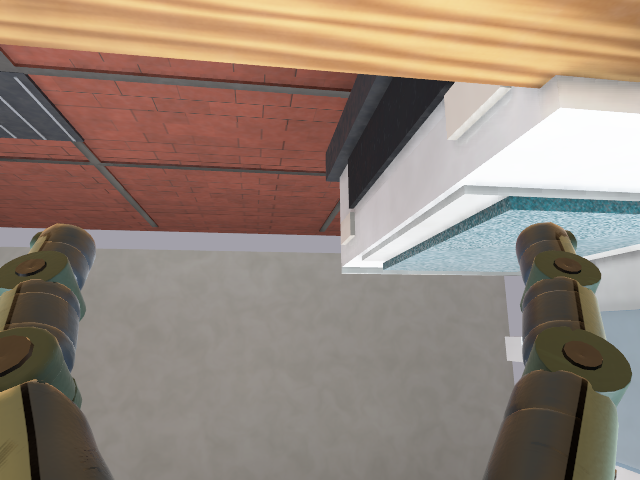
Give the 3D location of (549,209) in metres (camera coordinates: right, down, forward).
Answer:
(0.490, -0.065, 0.926)

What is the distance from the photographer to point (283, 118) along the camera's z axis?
2.592 metres

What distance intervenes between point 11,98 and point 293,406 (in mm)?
5419

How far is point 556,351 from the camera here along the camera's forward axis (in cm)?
5.8

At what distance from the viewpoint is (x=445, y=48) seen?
0.547 metres

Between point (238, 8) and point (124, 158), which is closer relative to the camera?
point (238, 8)

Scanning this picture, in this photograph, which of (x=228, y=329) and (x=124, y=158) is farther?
(x=228, y=329)

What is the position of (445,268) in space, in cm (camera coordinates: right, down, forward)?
(51.2, 11.6, 176.8)

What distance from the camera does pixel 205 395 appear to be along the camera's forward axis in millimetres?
6321

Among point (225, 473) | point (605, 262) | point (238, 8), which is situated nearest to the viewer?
point (238, 8)

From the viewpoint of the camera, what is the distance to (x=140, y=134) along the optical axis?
2.786m

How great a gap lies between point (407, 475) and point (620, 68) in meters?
7.079

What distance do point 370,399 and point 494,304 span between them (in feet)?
8.621

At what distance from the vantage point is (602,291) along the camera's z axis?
5.693ft

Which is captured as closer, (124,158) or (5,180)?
(124,158)

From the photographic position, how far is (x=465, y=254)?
1.446 metres

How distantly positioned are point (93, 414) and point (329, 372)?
133.25 inches

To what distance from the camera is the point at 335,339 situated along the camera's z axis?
6.769 m

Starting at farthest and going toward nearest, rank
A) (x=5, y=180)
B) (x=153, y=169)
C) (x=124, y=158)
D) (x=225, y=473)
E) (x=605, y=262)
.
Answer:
(x=225, y=473), (x=5, y=180), (x=153, y=169), (x=124, y=158), (x=605, y=262)

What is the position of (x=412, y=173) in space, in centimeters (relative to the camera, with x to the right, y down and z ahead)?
(24.6, -17.7, 115.3)

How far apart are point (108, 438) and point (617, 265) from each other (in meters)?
6.530

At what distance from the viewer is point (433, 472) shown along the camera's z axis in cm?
657.9

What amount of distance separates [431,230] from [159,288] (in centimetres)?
601.3
